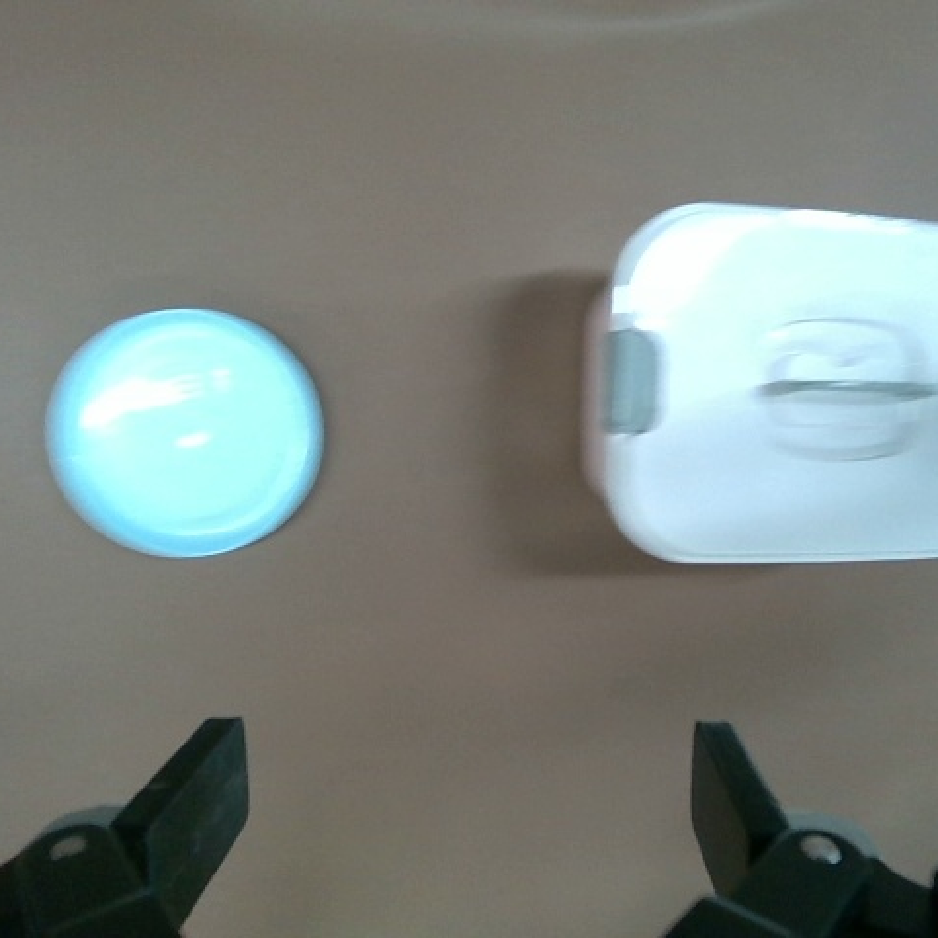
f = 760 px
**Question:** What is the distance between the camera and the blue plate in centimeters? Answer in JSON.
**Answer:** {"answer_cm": 57.2}

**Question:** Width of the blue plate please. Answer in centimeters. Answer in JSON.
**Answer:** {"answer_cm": 19.6}

